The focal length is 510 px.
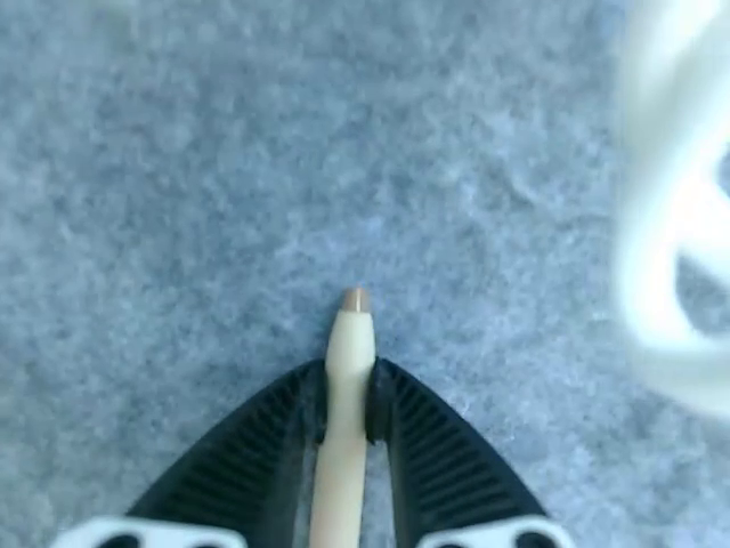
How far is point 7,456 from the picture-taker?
0.13 metres

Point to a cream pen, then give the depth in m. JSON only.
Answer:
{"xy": [350, 331], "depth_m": 0.124}

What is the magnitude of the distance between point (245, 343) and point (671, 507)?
0.373 ft

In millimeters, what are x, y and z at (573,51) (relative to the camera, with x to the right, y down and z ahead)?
(46, -54, 124)

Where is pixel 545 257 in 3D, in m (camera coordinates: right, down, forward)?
(0.041, -0.004, 0.127)

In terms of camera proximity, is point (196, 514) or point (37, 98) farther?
point (37, 98)

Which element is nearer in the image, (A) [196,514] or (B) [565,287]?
(A) [196,514]

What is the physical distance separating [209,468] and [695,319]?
114mm

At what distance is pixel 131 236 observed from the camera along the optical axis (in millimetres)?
129

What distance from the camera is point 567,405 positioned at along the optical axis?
128mm

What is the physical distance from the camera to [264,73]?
0.418 ft

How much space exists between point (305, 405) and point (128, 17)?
4.11 inches

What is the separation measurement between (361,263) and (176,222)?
0.05 m

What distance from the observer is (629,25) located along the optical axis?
124 mm

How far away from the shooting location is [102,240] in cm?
13.0

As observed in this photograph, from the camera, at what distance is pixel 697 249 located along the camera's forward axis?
0.12 m

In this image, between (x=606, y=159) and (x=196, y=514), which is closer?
(x=196, y=514)

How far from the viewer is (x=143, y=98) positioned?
128 millimetres
